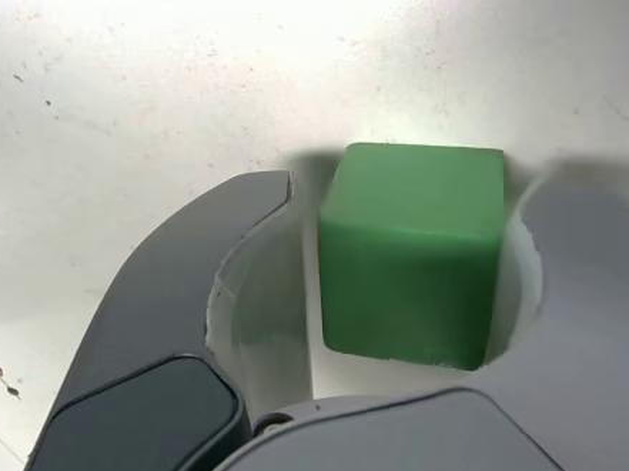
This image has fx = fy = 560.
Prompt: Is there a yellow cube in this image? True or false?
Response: false

